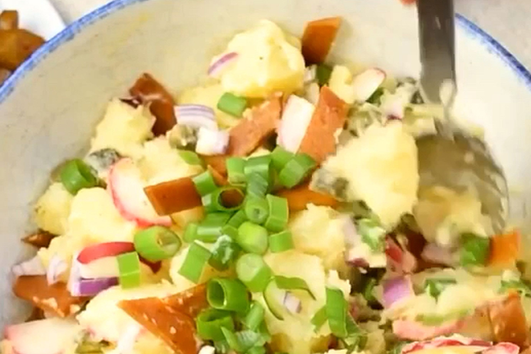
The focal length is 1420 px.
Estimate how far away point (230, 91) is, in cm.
46.9
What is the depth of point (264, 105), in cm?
46.6
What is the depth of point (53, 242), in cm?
46.5
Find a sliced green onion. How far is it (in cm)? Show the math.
Location: (336, 312)
Edges: (332, 287), (341, 338)
Span in pixels = √((341 - 332)² + (338 - 287)²) = 52 px
Actual span ≈ 1.6 cm
Distance from the camera = focal length × actual span / span in pixels = 1420 × 1.6 / 52 = 43.7 cm
